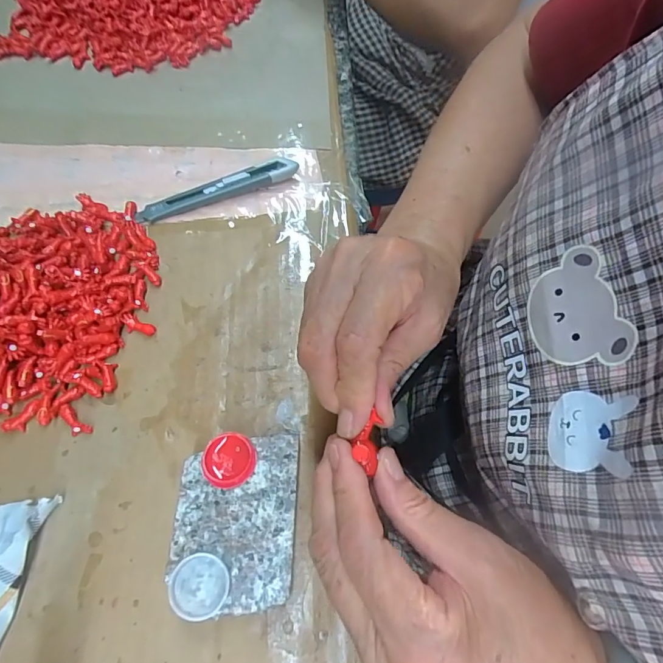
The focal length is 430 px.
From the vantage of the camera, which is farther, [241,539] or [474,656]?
[241,539]

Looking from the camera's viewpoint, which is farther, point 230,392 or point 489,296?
point 230,392

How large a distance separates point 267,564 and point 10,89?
43.8 cm

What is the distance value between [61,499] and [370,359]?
7.39 inches

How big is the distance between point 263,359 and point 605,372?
0.185m

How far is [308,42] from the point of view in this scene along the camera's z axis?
417 mm

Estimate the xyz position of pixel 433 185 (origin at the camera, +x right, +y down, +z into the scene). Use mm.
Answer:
(64, -91, 268)

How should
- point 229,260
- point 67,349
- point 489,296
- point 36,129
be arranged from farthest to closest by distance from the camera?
point 36,129 → point 229,260 → point 67,349 → point 489,296

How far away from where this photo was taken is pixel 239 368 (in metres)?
0.272

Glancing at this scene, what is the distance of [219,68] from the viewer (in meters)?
0.400

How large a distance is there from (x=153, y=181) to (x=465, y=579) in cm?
33.4

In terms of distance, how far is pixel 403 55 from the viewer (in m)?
0.604

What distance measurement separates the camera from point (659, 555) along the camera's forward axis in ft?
0.444

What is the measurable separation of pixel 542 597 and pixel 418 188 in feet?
0.732

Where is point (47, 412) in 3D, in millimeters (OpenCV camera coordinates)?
(-164, 47, 248)

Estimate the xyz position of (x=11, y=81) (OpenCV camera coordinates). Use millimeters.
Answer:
(-282, -220, 378)

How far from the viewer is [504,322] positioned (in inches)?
8.46

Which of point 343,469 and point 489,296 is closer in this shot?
point 343,469

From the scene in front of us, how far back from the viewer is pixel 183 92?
0.381 m

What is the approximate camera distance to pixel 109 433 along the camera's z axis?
25.1 centimetres

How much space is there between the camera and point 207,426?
255mm

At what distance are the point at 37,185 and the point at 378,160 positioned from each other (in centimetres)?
43.9

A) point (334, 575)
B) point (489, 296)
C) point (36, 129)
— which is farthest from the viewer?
point (36, 129)
